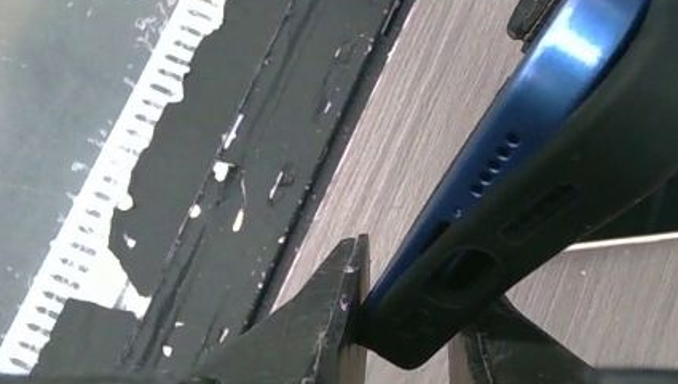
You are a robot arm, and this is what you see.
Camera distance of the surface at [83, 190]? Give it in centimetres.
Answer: 44.9
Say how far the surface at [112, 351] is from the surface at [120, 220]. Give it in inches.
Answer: 3.1
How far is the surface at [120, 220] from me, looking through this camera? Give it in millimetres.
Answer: 444
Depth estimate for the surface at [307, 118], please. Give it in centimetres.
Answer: 45.4
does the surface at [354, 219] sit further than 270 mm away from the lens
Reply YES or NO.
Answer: YES
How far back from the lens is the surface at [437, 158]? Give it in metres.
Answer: 0.447
